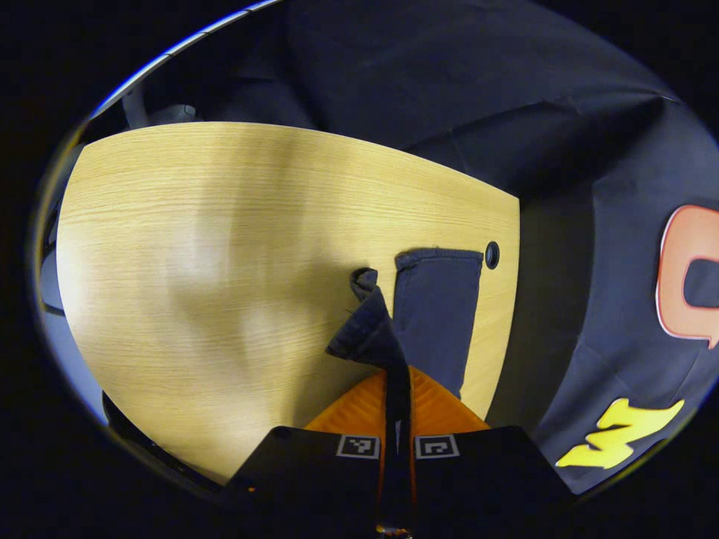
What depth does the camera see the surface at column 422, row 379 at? about 12.0 cm
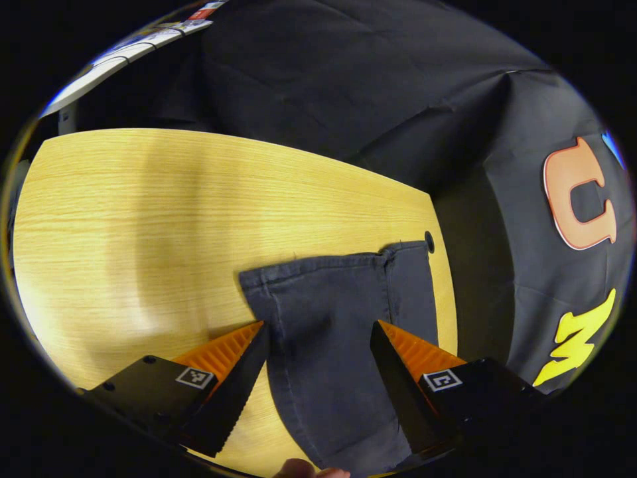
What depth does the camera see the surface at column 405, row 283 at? about 29.4 cm
